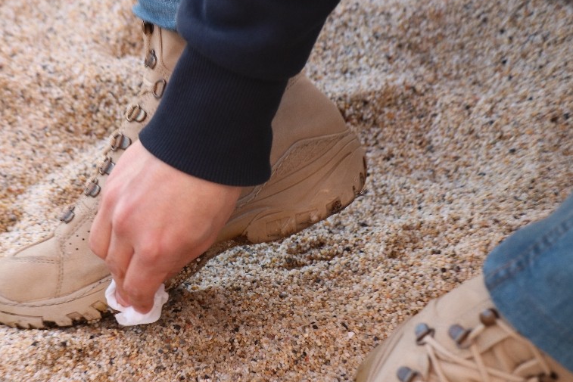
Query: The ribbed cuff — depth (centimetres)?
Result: Estimated at 41.9 cm.
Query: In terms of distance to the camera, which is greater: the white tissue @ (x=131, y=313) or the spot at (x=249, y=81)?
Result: The white tissue @ (x=131, y=313).
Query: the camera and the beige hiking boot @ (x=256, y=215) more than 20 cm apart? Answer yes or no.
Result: yes
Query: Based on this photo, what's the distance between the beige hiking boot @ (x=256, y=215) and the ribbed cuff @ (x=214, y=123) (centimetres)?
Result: About 14.8 cm, straight-line.
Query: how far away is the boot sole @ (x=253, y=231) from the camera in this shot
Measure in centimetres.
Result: Approximately 55.3 cm.
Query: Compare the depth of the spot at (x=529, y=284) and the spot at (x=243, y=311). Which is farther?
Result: The spot at (x=243, y=311) is further.
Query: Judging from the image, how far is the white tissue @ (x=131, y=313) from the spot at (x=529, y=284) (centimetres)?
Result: 26.9 cm or so.
